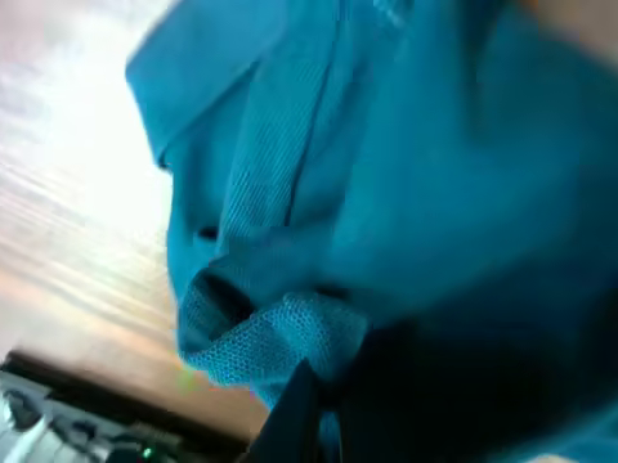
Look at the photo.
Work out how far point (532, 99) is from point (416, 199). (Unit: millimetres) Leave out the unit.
52
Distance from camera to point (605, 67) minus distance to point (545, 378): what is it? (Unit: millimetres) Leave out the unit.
-28
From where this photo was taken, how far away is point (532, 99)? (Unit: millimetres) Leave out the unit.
139
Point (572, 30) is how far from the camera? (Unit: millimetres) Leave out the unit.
142
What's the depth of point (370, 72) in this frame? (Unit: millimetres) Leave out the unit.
140
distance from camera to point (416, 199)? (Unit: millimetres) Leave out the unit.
149
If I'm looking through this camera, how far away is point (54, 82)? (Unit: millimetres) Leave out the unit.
203
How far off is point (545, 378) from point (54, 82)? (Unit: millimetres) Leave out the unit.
256
